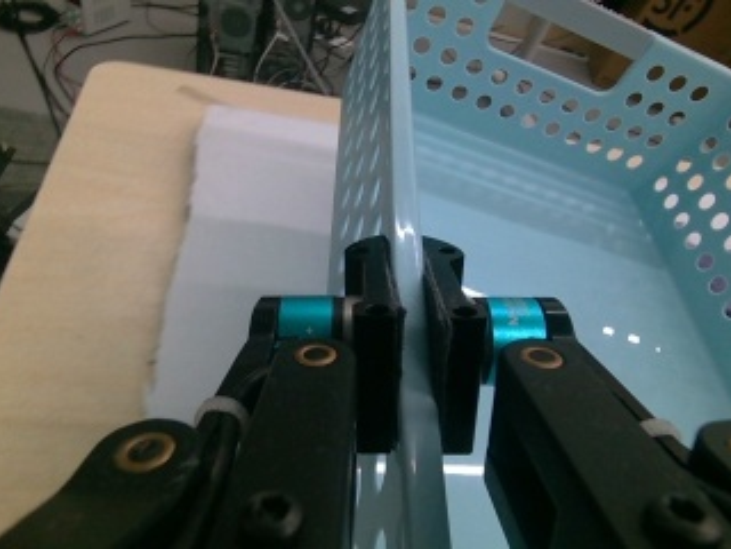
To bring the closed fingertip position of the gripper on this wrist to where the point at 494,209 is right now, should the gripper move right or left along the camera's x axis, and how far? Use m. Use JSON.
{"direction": "right", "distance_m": 0.058}

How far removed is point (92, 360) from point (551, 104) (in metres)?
0.28

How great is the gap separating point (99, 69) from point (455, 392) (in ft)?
1.43

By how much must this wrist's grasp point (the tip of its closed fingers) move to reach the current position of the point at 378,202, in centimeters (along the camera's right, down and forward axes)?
(-0.5, -2.1, 2.0)

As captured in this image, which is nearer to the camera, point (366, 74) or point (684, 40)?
point (366, 74)

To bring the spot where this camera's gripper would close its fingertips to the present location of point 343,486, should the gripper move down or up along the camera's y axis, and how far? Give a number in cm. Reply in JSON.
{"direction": "down", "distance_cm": 1.9}

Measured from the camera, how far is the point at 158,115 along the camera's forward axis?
1.252 ft

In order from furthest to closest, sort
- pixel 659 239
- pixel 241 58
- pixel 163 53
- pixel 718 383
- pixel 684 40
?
1. pixel 684 40
2. pixel 163 53
3. pixel 241 58
4. pixel 659 239
5. pixel 718 383

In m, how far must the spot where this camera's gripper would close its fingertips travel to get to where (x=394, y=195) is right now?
0.02

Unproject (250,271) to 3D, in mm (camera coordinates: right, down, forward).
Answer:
(-67, -2, 286)

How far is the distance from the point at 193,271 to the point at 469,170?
16.2 cm

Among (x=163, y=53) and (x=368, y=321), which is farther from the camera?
(x=163, y=53)

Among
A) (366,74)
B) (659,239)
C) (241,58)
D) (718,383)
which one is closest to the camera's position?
(366,74)

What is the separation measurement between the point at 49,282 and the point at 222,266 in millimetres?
93

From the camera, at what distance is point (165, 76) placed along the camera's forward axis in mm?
417

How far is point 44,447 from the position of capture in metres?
0.21

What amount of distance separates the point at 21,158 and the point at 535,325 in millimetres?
1397

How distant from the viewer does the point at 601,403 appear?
0.204 feet

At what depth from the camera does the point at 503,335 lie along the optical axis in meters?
0.08

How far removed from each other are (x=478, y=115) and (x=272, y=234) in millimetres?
141

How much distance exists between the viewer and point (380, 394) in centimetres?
8.2

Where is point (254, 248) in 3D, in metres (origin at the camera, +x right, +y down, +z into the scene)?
(-0.067, -0.016, 0.299)

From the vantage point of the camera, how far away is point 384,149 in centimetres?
13.9

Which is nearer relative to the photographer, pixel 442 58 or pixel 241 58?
pixel 442 58

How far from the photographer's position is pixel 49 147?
1.21 m

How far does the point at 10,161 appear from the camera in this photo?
44.34 inches

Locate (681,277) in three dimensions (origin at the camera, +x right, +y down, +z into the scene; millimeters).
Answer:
(164, 2, 259)
